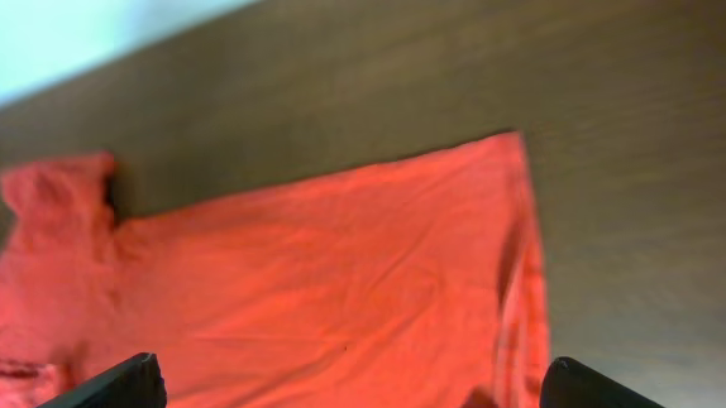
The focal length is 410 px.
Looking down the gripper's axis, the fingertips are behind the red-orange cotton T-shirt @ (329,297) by 23.8 cm.
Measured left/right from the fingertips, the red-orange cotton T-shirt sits 2.3 cm to the left.
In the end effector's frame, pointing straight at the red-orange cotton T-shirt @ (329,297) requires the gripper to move down.
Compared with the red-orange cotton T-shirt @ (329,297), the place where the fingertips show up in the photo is lower.
